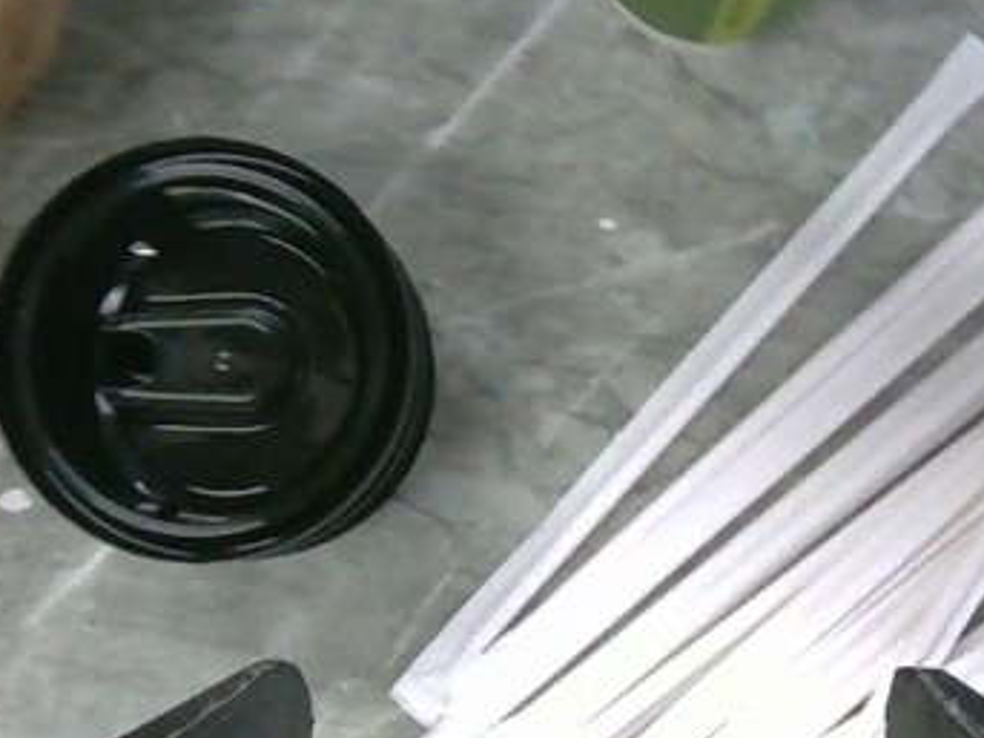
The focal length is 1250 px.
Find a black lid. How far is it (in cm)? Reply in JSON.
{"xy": [213, 369], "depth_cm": 27.3}
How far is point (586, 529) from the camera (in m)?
0.332
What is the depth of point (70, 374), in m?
0.267
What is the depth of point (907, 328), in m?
0.340
